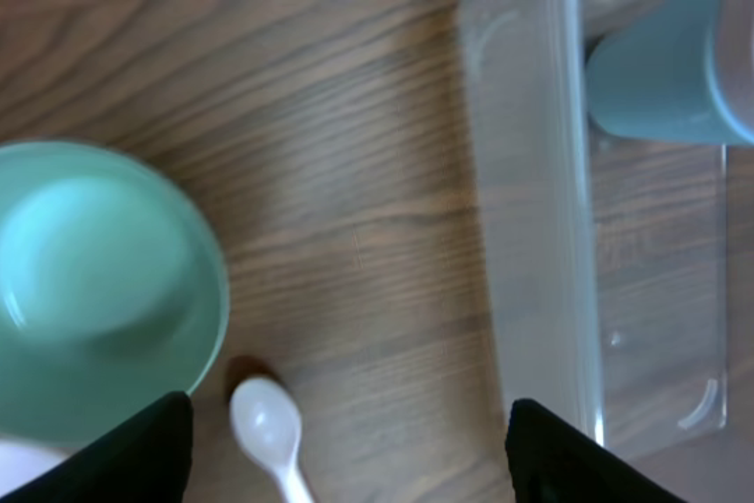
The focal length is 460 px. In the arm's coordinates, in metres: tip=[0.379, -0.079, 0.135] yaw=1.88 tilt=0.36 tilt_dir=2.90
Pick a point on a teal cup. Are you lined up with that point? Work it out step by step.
Teal cup: pixel (67, 273)
Spot straight below the gripper: (298, 275)
Gap right in the picture ~ -0.110 m
Gap up in the picture ~ 0.005 m
Picture right, in the arm's axes = (cos(yaw), sin(yaw)) = (cos(1.88), sin(1.88)) = (-0.304, 0.953)
Picture up, in the arm's axes = (-sin(yaw), cos(yaw)) = (-0.953, -0.304)
Move = gap right * picture right + gap up * picture up = -0.110 * (-0.304, 0.953) + 0.005 * (-0.953, -0.304) = (0.029, -0.106) m
Goal = tip + move = (0.379, -0.079) + (0.029, -0.106) = (0.408, -0.185) m
Distance to move = sqrt(0.029**2 + (-0.106)**2) = 0.110 m
Lined up (within 0.02 m)? 0.110 >= 0.02, so no
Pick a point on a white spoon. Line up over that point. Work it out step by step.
White spoon: pixel (265, 419)
Spot straight below the gripper: (298, 275)
Gap right in the picture ~ -0.018 m
Gap up in the picture ~ -0.074 m
Picture right, in the arm's axes = (cos(yaw), sin(yaw)) = (cos(1.88), sin(1.88)) = (-0.304, 0.953)
Picture up, in the arm's axes = (-sin(yaw), cos(yaw)) = (-0.953, -0.304)
Move = gap right * picture right + gap up * picture up = -0.018 * (-0.304, 0.953) + (-0.074) * (-0.953, -0.304) = (0.076, 0.005) m
Goal = tip + move = (0.379, -0.079) + (0.076, 0.005) = (0.455, -0.074) m
Distance to move = sqrt(0.076**2 + 0.005**2) = 0.076 m
Lined up to begin with (within 0.02 m)? 0.076 >= 0.02, so no
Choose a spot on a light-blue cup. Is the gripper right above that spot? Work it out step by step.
Light-blue cup: pixel (694, 71)
Spot straight below the gripper: (298, 275)
Gap right in the picture ~ 0.144 m
Gap up in the picture ~ 0.092 m
Picture right, in the arm's axes = (cos(yaw), sin(yaw)) = (cos(1.88), sin(1.88)) = (-0.304, 0.953)
Picture up, in the arm's axes = (-sin(yaw), cos(yaw)) = (-0.953, -0.304)
Move = gap right * picture right + gap up * picture up = 0.144 * (-0.304, 0.953) + 0.092 * (-0.953, -0.304) = (-0.131, 0.109) m
Goal = tip + move = (0.379, -0.079) + (-0.131, 0.109) = (0.248, 0.030) m
Distance to move = sqrt((-0.131)**2 + 0.109**2) = 0.170 m
Lined up (within 0.02 m)? 0.170 >= 0.02, so no
